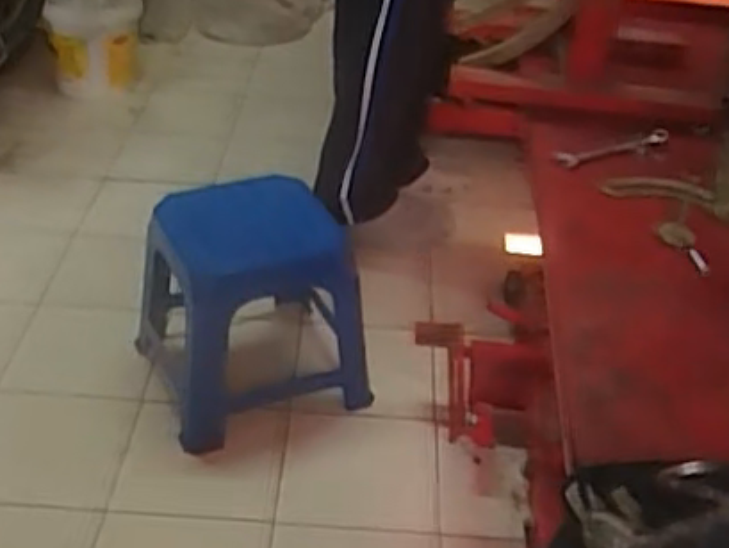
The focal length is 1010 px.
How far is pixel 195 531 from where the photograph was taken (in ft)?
3.862

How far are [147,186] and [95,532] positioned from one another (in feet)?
2.349

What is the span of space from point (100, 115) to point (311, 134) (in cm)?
40.2

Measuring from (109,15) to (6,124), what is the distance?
0.299m

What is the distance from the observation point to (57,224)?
1654 mm

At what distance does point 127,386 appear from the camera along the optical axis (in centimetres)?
135.3

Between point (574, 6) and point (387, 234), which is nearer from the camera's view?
point (574, 6)

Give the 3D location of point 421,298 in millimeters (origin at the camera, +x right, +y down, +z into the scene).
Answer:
(88, 39, 1556)

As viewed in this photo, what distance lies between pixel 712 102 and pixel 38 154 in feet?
4.027

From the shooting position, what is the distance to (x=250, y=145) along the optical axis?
74.88 inches

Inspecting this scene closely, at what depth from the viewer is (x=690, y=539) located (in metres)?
0.424

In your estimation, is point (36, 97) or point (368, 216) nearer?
point (368, 216)

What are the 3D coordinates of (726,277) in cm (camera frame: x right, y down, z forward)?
(30.0, 0.3, 83.0)

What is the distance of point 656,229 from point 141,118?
129.0cm

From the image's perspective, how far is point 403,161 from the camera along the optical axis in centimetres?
166.0

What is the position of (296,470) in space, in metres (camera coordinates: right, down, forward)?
(-0.084, 0.242, 1.249)

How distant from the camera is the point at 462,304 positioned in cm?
154.5

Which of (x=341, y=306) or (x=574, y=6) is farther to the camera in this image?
(x=341, y=306)

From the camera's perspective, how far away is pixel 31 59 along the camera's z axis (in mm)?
1938

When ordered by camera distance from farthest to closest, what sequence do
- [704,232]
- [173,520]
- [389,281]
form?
1. [389,281]
2. [173,520]
3. [704,232]

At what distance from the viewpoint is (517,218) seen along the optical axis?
1737mm

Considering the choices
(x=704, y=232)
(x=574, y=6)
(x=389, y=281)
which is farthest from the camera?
(x=389, y=281)

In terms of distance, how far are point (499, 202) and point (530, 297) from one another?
342 mm
